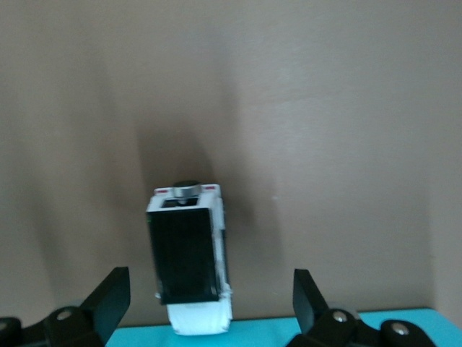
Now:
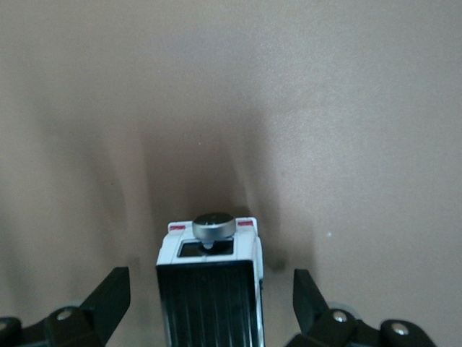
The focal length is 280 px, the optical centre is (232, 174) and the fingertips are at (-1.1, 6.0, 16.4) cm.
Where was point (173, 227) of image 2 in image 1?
[158, 191]
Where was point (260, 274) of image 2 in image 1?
[221, 224]
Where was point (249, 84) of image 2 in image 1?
[229, 79]
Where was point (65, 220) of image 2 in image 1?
[80, 190]
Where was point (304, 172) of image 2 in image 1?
[264, 151]
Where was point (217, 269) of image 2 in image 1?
[187, 214]
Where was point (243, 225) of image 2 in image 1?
[208, 189]
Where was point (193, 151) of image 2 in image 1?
[178, 134]
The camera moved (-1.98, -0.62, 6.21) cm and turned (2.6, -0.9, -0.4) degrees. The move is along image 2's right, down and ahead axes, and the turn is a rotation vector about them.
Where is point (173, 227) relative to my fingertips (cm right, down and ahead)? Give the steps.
Same point in image 1: (158, 191)
Lens distortion: small
Without the rotation = (158, 191) rotated by (-2.6, 0.9, 0.4) degrees = (162, 203)
Shift in y = 203 - 227 = -24 px
Pixels from centre = 203 - 174 = 29 px
Depth = (focal length · move down - pixels from centre · move ahead) / shift = (280 · (-0.62) - 29 · 6.21) / (-24) = (-173.6 - 180.09) / (-24) = -353.69 / (-24) = 14.7 cm
Right of the camera = (x - centre x) · depth / focal length = (173 - 232) · 14.7 / 280 = -3.1 cm
Down from the camera = (y - centre y) · depth / focal length = (227 - 174) · 14.7 / 280 = 2.8 cm
From the fingertips = (right, down, depth) - fingertips = (-3.1, 2.8, 14.7) - (-1.1, 6.0, 16.4) = (-2.0, -3.2, -1.7) cm
Is that point where the fingertips would close? no
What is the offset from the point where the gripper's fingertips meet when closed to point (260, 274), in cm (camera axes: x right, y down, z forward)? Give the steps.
Same point in image 1: (221, 224)
Lens distortion: small
Without the rotation = (221, 224) rotated by (-2.6, 0.9, 0.4) degrees = (225, 237)
Shift in y = 237 - 274 = -37 px
Pixels from centre = 237 - 174 = 63 px
Depth = (focal length · move down - pixels from centre · move ahead) / shift = (280 · (-0.62) - 63 · 6.21) / (-37) = (-173.6 - 391.23) / (-37) = -564.83 / (-37) = 15.3 cm
Right of the camera = (x - centre x) · depth / focal length = (260 - 232) · 15.3 / 280 = 1.5 cm
Down from the camera = (y - centre y) · depth / focal length = (274 - 174) · 15.3 / 280 = 5.5 cm
From the fingertips = (right, down, depth) - fingertips = (1.5, 5.5, 15.3) - (-1.1, 6.0, 16.4) = (2.6, -0.5, -1.1) cm
Is that point where the fingertips would close? maybe
